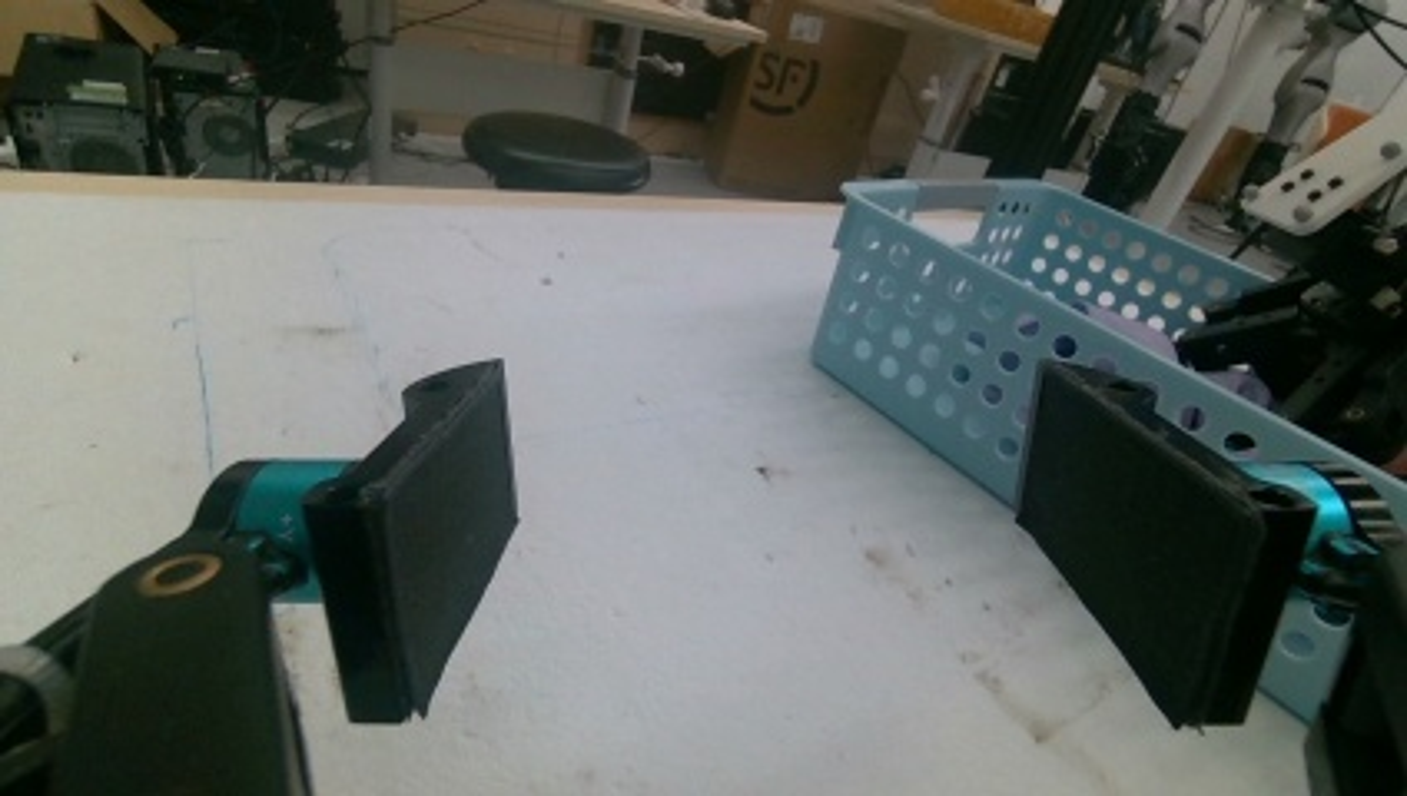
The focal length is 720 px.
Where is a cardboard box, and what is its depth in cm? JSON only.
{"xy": [808, 81], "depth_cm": 248.1}
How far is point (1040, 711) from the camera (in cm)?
20.7
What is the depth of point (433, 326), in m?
0.30
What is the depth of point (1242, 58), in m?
1.88
